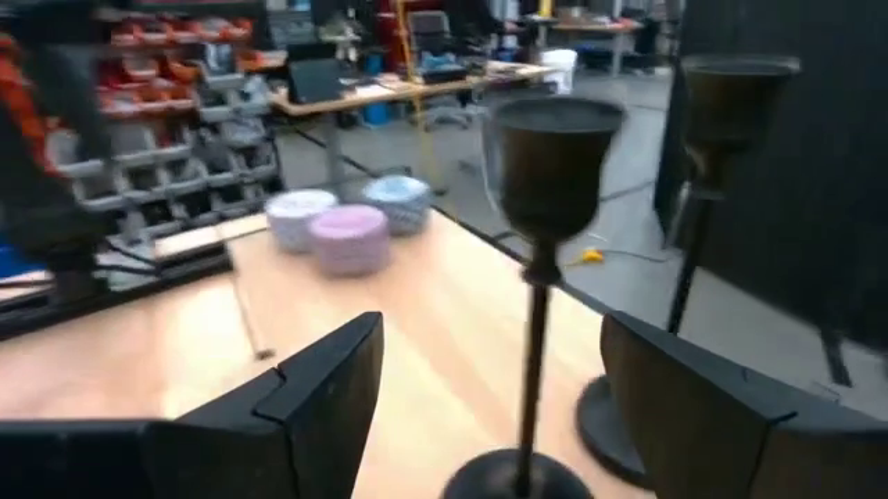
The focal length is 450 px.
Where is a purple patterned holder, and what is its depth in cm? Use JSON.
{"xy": [350, 230], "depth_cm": 34.3}
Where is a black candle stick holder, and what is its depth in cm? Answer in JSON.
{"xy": [736, 82], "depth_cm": 13.2}
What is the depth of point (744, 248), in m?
1.969
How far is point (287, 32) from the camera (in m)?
5.233
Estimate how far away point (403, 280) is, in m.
0.350
